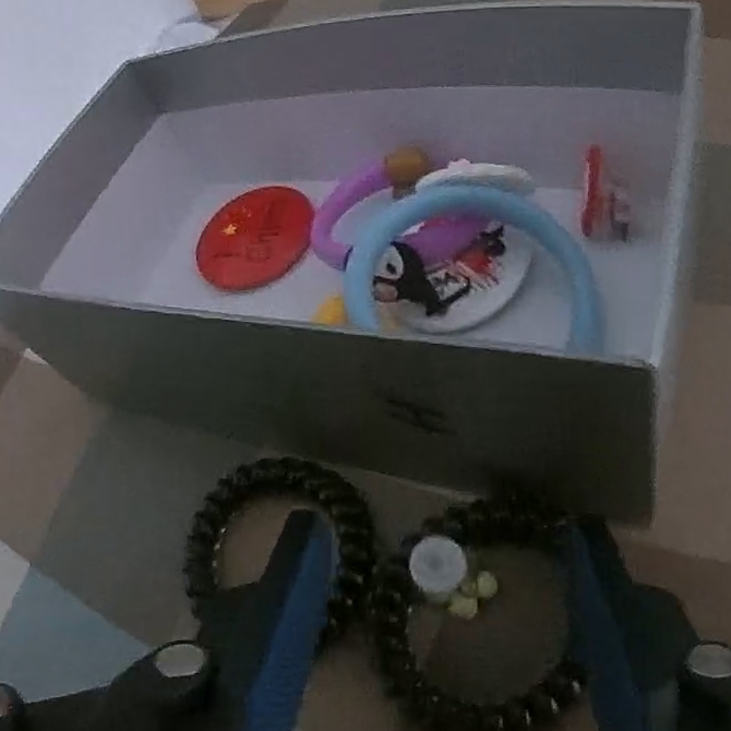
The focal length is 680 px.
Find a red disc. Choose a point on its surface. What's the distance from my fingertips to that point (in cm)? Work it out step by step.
Where the fingertips would meet: pixel (455, 541), depth ≈ 12.9 cm
Red disc: pixel (258, 235), depth ≈ 20.6 cm
Ahead = object depth − fingertip depth = 20.6 − 12.9 = 7.7 cm
Right of the fingertips ≈ -6.2 cm
Down from the fingertips ≈ -7.5 cm
Straight-line distance = √(ahead² + right² + down²) = √(7.7² + (-6.2)² + (-7.5)²) = 12.4 cm
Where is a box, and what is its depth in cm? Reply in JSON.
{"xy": [82, 270], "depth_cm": 19.2}
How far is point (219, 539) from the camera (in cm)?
15.8
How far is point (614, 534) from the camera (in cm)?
13.5
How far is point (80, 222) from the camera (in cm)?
18.8
